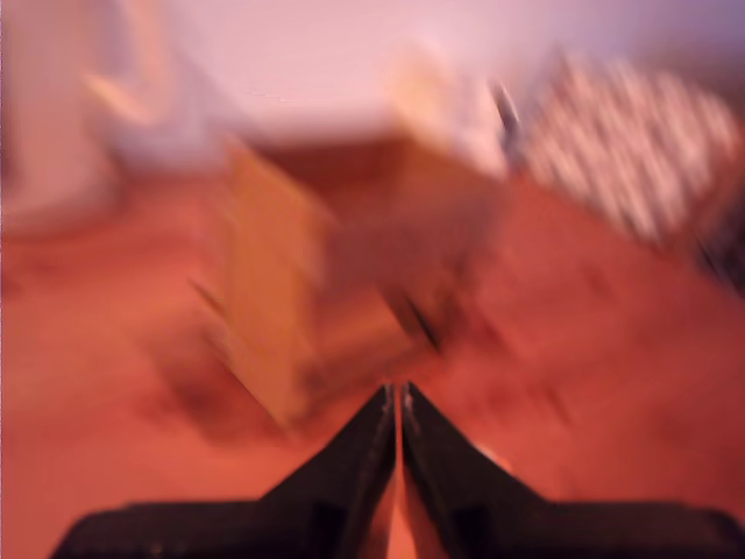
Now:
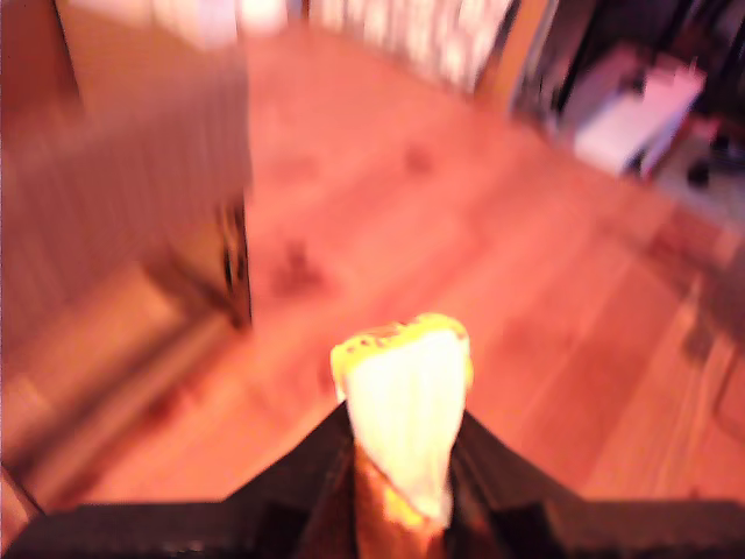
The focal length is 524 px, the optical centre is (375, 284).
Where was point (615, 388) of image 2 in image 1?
out of view
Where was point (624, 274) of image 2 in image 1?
out of view
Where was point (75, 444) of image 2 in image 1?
[324, 387]
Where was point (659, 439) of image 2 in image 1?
out of view
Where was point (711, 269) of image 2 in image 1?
out of view
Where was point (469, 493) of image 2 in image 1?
on the gripper
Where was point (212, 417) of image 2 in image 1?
hidden
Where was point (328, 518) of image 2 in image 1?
on the gripper
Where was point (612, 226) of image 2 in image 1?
out of view
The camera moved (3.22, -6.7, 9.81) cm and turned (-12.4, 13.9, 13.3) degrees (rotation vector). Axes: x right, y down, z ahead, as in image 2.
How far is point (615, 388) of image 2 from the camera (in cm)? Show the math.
Same point in image 1: out of view, so can't triangulate
Estimated depth ≈ 34.8 cm
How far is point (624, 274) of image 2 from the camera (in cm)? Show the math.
Same point in image 1: out of view, so can't triangulate
Estimated depth ≈ 43.1 cm
